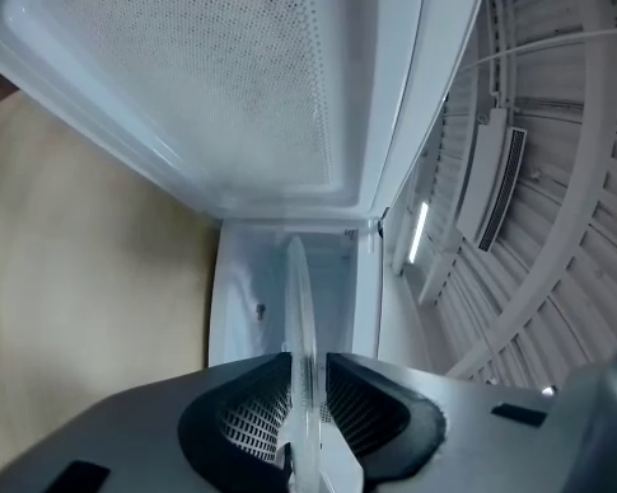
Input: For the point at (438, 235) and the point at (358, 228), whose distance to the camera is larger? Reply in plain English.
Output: The point at (438, 235), it's more distant.
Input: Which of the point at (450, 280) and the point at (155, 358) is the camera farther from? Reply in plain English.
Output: The point at (450, 280) is the farther one.
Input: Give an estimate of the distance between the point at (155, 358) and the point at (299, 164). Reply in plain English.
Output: It's about 26.9 cm.
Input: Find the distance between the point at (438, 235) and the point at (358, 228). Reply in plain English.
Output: They're about 373.6 cm apart.
